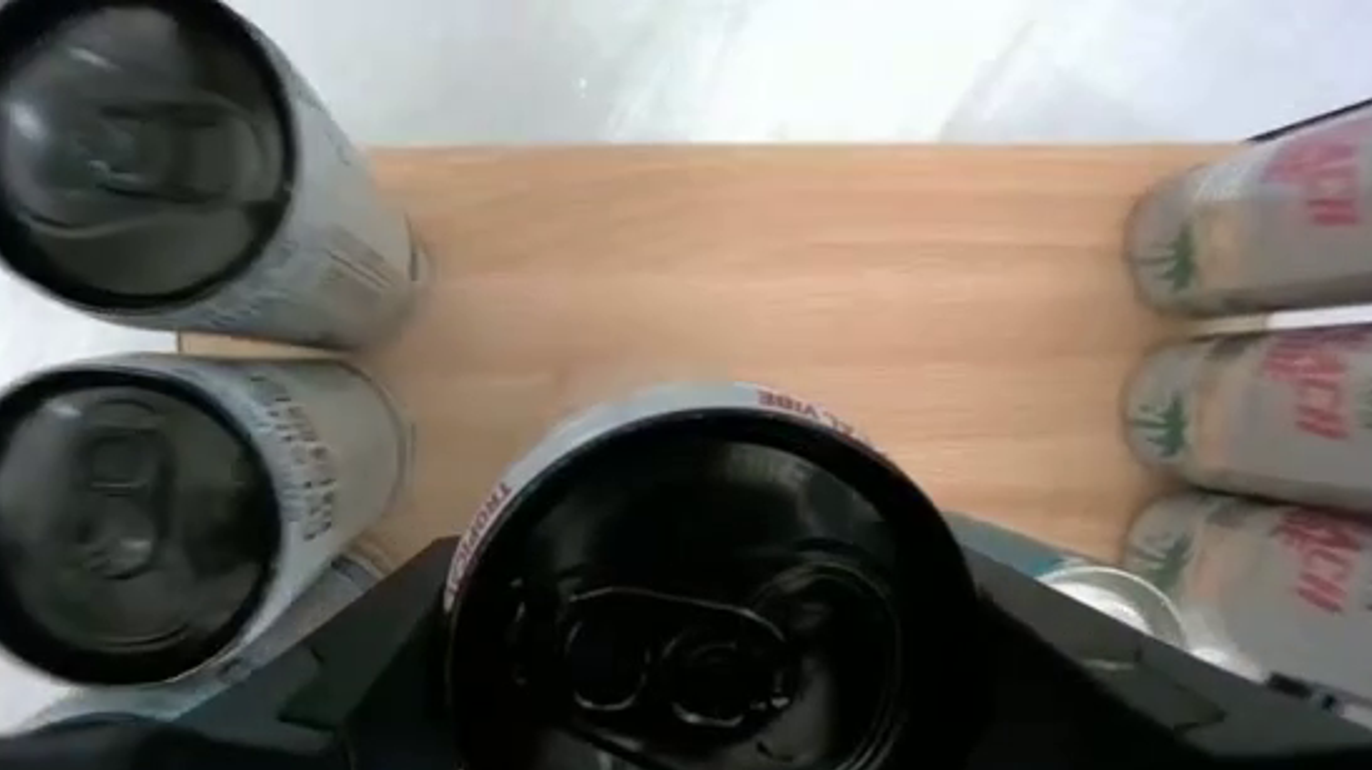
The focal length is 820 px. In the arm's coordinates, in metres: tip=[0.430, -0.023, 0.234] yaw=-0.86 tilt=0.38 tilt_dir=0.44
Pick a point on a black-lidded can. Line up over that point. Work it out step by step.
Black-lidded can: at (716, 685)
Spot straight below the gripper: (689, 592)
Error right in the picture ~ -0.003 m
Error up in the picture ~ -0.005 m
Picture right, in the arm's axes = (cos(yaw), sin(yaw)) = (cos(-0.86), sin(-0.86)) = (0.652, -0.758)
Picture up, in the arm's axes = (-sin(yaw), cos(yaw)) = (0.758, 0.652)
Move = error right * picture right + error up * picture up = -0.003 * (0.652, -0.758) + (-0.005) * (0.758, 0.652) = (-0.006, -0.001) m
Target = tip + move = (0.430, -0.023) + (-0.006, -0.001) = (0.424, -0.024) m
Length of the move = sqrt((-0.006)**2 + (-0.001)**2) = 0.006 m
Lined up before the move (within 0.02 m)? 0.006 < 0.02, so yes
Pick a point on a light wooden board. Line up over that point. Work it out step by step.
Light wooden board: at (889, 279)
Spot straight below the gripper: (689, 592)
Error right in the picture ~ 0.110 m
Error up in the picture ~ 0.083 m
Picture right, in the arm's axes = (cos(yaw), sin(yaw)) = (cos(-0.86), sin(-0.86)) = (0.652, -0.758)
Picture up, in the arm's axes = (-sin(yaw), cos(yaw)) = (0.758, 0.652)
Move = error right * picture right + error up * picture up = 0.110 * (0.652, -0.758) + 0.083 * (0.758, 0.652) = (0.135, -0.029) m
Target = tip + move = (0.430, -0.023) + (0.135, -0.029) = (0.565, -0.052) m
Length of the move = sqrt(0.135**2 + (-0.029)**2) = 0.138 m
Lined up before the move (within 0.02 m)? 0.138 >= 0.02, so no
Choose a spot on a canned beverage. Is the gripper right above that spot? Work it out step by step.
Canned beverage: at (169, 480)
Spot straight below the gripper: (689, 592)
Error right in the picture ~ -0.079 m
Error up in the picture ~ 0.015 m
Picture right, in the arm's axes = (cos(yaw), sin(yaw)) = (cos(-0.86), sin(-0.86)) = (0.652, -0.758)
Picture up, in the arm's axes = (-sin(yaw), cos(yaw)) = (0.758, 0.652)
Move = error right * picture right + error up * picture up = -0.079 * (0.652, -0.758) + 0.015 * (0.758, 0.652) = (-0.040, 0.070) m
Target = tip + move = (0.430, -0.023) + (-0.040, 0.070) = (0.390, 0.047) m
Length of the move = sqrt((-0.040)**2 + 0.070**2) = 0.081 m
Lined up (within 0.02 m)? 0.081 >= 0.02, so no
